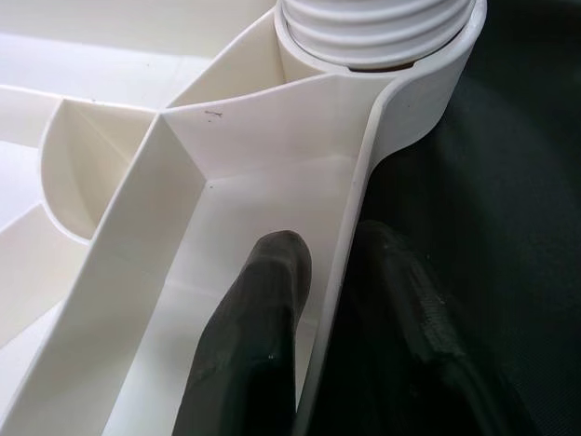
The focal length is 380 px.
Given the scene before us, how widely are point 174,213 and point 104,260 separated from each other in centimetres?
3.2

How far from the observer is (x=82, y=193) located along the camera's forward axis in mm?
121

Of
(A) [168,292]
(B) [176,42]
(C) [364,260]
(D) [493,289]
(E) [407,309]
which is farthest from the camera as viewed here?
(B) [176,42]

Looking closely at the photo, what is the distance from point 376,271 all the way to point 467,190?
6.2 centimetres

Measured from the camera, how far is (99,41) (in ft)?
0.607

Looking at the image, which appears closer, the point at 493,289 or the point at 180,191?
the point at 493,289

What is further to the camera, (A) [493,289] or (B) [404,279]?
(A) [493,289]

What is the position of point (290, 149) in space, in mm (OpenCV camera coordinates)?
(0, -23, 129)

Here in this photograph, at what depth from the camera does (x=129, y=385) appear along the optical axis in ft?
0.382

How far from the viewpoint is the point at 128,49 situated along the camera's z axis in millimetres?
182

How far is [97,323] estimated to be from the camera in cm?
10.1

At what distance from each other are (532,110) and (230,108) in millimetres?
102

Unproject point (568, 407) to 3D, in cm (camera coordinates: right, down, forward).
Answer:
(6.6, 4.5, 8.9)

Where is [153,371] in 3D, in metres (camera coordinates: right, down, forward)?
(-0.043, 0.048, 0.118)

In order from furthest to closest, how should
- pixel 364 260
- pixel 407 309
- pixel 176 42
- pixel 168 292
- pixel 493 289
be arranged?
1. pixel 176 42
2. pixel 168 292
3. pixel 493 289
4. pixel 364 260
5. pixel 407 309

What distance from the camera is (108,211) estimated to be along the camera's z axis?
0.101m

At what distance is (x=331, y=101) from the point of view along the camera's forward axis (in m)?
0.109

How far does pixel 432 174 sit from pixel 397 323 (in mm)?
74

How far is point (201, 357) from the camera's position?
62mm

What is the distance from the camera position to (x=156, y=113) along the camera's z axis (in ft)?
0.377

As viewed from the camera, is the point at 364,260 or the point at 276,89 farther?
the point at 276,89

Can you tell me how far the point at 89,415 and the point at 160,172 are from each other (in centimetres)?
7.1

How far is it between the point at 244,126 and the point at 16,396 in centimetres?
8.8
